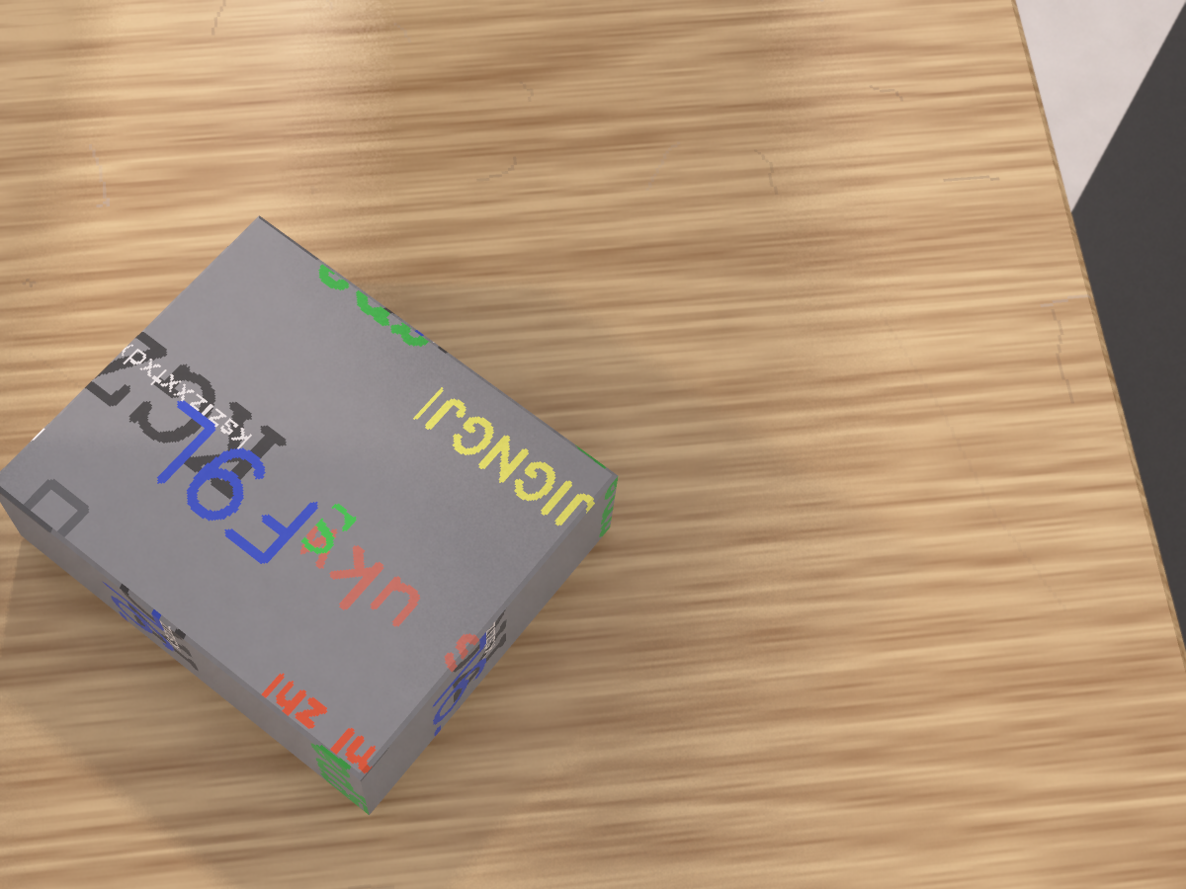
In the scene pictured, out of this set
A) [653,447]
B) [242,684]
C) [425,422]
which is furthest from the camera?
[653,447]

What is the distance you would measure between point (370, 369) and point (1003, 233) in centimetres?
14.3

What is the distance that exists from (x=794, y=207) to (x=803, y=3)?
54 millimetres

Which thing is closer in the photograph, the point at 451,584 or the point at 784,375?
the point at 451,584

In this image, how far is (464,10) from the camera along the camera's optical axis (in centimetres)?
41.6

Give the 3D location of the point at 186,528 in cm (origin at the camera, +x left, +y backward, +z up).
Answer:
(7.3, -33.3, -1.5)

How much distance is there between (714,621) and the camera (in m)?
0.360

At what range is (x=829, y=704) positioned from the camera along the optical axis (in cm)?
35.4

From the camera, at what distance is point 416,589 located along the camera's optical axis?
0.331m

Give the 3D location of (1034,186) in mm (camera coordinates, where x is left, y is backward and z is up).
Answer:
(-96, -405, 56)

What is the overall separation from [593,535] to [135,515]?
3.36 inches

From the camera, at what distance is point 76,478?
0.336 meters

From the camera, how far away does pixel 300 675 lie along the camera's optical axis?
0.323m

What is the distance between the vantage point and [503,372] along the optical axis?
1.246 ft

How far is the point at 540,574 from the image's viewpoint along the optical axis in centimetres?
33.8

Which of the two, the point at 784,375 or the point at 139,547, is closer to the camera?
the point at 139,547
